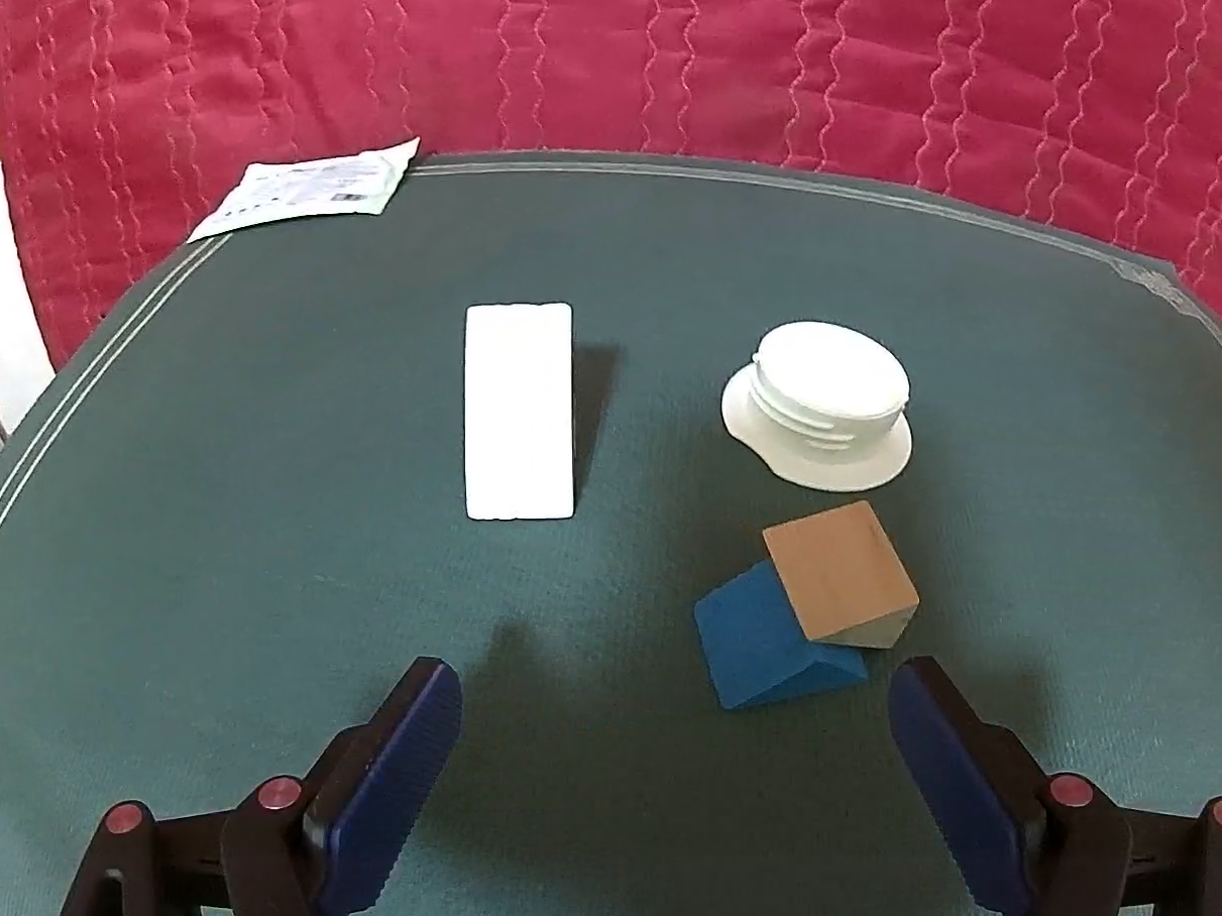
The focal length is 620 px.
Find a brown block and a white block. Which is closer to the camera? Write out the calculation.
Brown block: at (841, 581), depth: about 13.6 cm
White block: at (519, 413), depth: about 16.2 cm
Depths: 13.6 < 16.2
Closer to the camera: brown block
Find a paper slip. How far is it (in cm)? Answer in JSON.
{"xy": [311, 190], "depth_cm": 31.7}
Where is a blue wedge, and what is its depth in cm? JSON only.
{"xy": [756, 641], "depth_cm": 13.7}
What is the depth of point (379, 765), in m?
0.076
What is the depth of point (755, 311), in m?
0.256
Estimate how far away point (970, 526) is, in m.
0.185
